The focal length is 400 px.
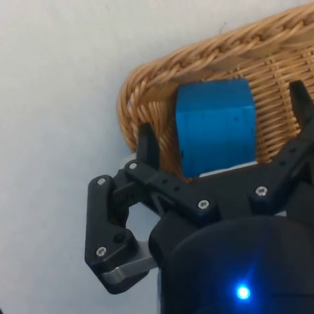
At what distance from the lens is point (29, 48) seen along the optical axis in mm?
309

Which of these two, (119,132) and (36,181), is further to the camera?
(36,181)

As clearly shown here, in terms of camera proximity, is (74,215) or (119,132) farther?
(74,215)

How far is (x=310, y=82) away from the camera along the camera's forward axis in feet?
0.929

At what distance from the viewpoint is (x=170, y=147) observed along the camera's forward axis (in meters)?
0.297

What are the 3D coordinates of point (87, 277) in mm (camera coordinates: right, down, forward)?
(-75, 130, 431)

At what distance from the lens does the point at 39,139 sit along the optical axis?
1.145 ft

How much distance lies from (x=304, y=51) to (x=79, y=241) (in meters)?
0.273

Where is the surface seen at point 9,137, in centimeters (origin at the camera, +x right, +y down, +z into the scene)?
(-12.8, -1.7, 35.2)

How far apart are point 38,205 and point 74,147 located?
3.08 inches

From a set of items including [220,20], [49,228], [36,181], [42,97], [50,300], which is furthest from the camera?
[50,300]

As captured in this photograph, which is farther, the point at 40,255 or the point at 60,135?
the point at 40,255

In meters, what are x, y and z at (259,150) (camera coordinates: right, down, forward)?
(0.081, -0.005, 0.314)

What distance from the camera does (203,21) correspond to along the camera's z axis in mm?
284

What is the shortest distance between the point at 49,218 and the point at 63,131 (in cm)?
10.0

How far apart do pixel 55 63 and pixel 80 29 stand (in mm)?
35

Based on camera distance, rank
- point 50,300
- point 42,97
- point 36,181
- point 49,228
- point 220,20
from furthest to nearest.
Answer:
point 50,300
point 49,228
point 36,181
point 42,97
point 220,20

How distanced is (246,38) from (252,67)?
0.055 meters

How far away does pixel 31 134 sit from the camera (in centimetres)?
34.8

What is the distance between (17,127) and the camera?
0.345m

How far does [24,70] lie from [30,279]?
0.241 metres

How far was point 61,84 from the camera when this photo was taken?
32.1cm

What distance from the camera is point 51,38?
30.3 centimetres
